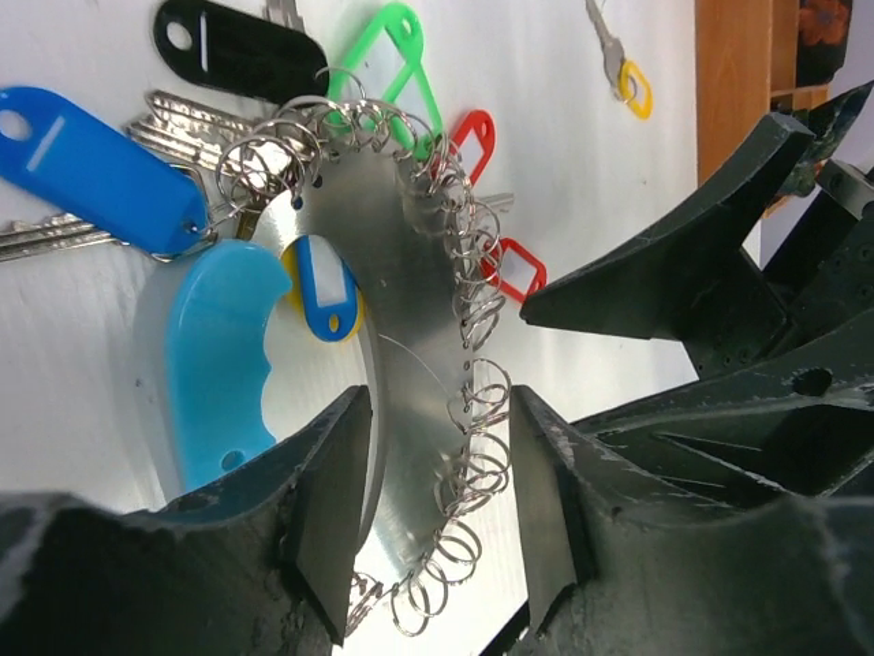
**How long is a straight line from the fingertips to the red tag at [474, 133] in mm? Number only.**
121

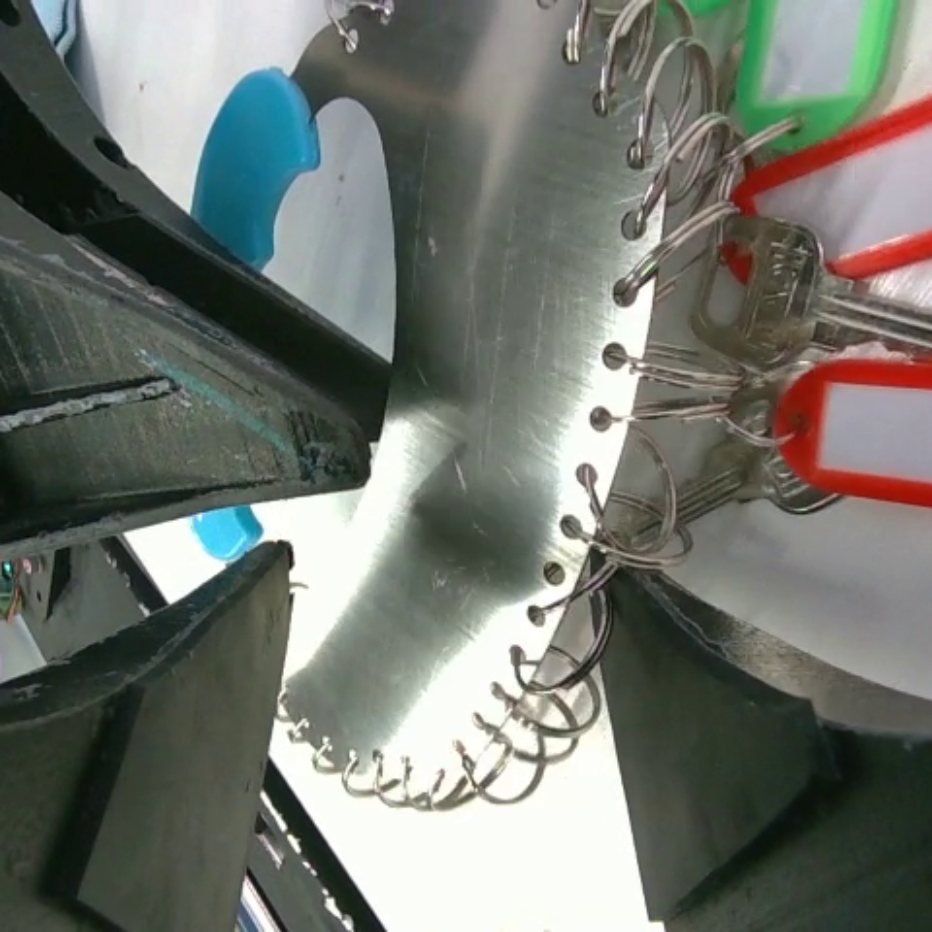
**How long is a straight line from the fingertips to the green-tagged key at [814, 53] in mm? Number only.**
106

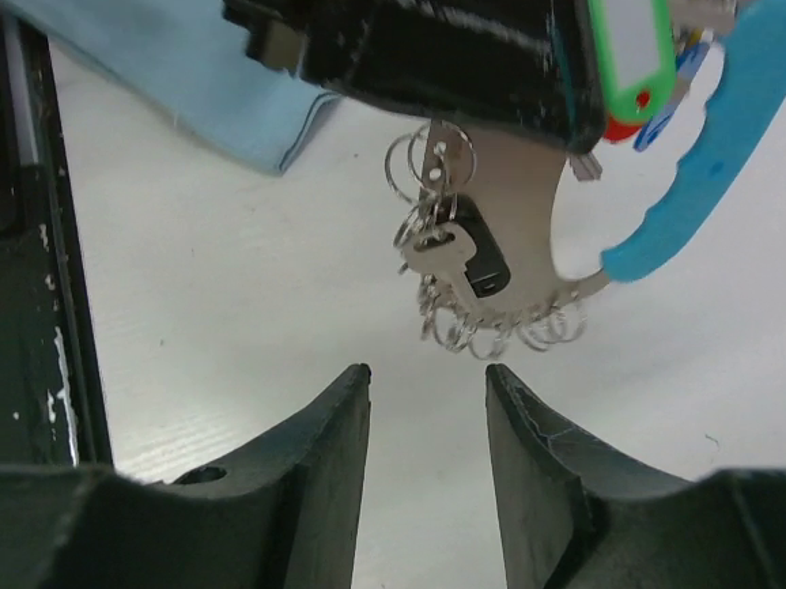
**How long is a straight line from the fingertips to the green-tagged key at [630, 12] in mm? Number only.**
108

